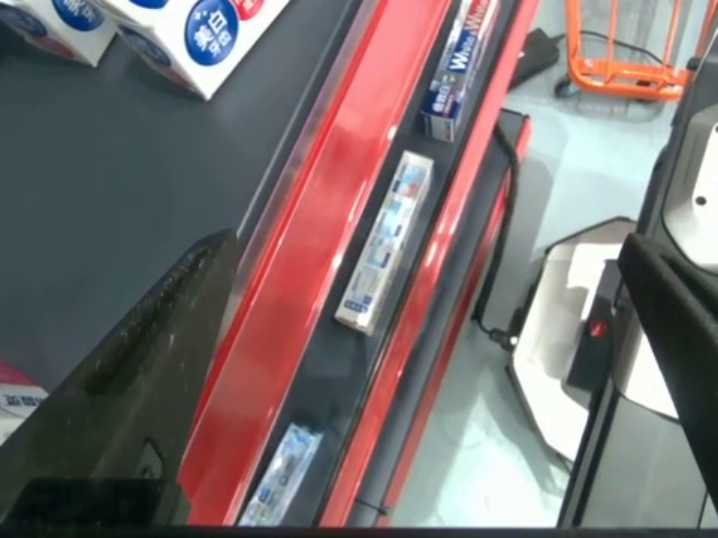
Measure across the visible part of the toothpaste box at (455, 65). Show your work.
True size ≈ 4.6 cm
Opposite edges: (441, 60), (475, 72)
Size in the image = √((475 − 441)² + (72 − 60)²) = 36 px
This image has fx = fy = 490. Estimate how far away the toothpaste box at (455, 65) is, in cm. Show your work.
Depth = focal length × true size ÷ size in the image = 490 × 4.6 ÷ 36 = 62.6 cm
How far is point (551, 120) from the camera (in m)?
1.156
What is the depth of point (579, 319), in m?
0.826
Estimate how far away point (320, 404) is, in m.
0.581
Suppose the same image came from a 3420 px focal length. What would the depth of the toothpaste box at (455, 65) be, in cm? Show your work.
Depth = focal length × true size ÷ size in the image = 3420 × 4.6 ÷ 36 = 437.0 cm
